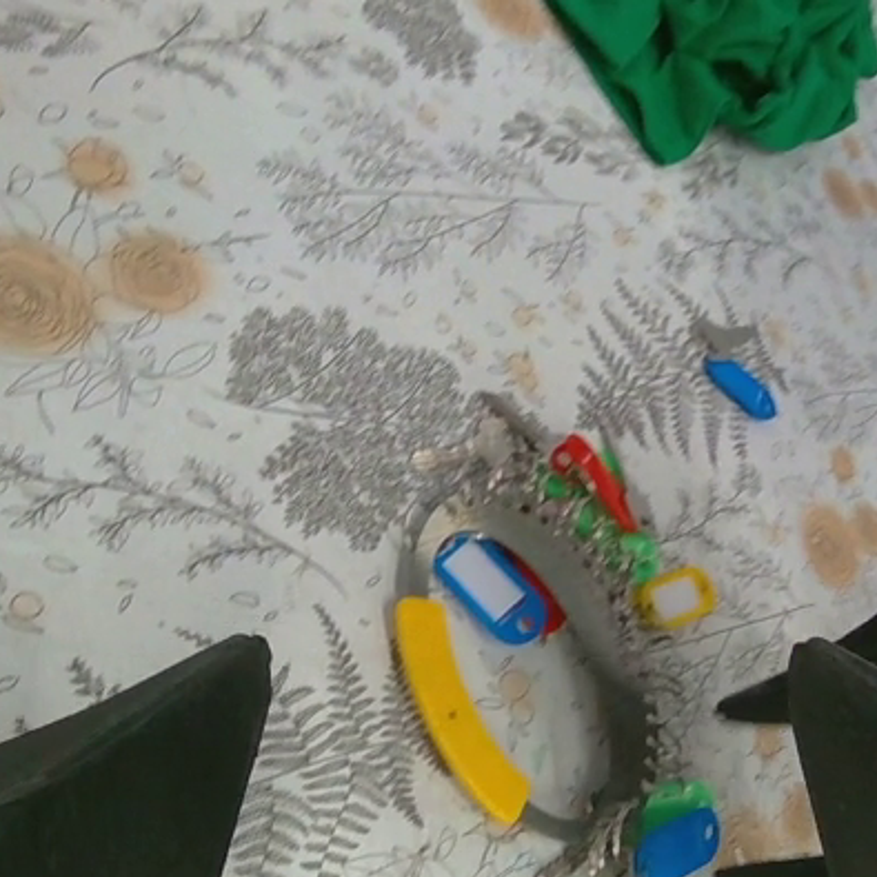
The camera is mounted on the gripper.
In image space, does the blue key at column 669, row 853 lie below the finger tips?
Yes

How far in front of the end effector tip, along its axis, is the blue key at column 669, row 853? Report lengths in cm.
3

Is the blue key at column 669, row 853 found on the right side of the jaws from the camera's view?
Yes

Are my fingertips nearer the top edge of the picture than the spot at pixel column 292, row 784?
Yes

